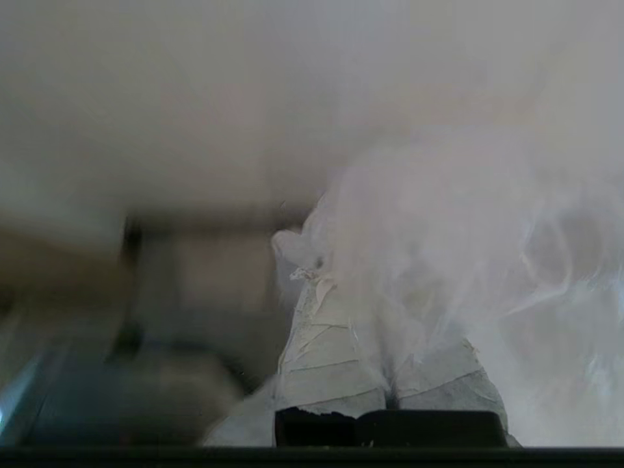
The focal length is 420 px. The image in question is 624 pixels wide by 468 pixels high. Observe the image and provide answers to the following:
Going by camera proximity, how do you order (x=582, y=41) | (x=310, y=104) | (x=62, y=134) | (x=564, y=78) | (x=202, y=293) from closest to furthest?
(x=582, y=41) < (x=564, y=78) < (x=310, y=104) < (x=62, y=134) < (x=202, y=293)

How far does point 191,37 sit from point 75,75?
140 mm

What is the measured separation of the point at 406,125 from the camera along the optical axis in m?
0.476

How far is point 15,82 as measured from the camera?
0.412 metres

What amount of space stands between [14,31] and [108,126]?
0.179 metres

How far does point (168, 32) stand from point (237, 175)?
347mm

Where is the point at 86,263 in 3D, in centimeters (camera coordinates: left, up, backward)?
(39.0, -5.1, -73.8)

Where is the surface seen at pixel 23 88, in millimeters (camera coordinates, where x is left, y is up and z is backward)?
(285, 144, -423)

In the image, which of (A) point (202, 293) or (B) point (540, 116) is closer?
(B) point (540, 116)

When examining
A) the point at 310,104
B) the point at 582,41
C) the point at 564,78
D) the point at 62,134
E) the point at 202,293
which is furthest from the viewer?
the point at 202,293

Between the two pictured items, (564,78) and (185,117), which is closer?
(564,78)

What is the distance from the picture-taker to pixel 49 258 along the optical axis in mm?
642

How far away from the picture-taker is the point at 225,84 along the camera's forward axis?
402 mm

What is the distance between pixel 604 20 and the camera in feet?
0.963

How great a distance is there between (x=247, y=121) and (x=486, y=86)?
0.257m

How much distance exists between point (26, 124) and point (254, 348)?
1.650 feet

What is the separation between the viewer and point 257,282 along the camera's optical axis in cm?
81.4

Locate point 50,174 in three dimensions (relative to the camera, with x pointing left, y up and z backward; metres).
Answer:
(0.398, 0.091, -0.650)

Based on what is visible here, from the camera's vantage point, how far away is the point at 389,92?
404 mm

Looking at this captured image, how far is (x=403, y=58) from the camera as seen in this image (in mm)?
350

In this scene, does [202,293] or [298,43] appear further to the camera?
[202,293]

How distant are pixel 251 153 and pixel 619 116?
17.34 inches

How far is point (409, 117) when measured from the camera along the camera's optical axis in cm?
45.7
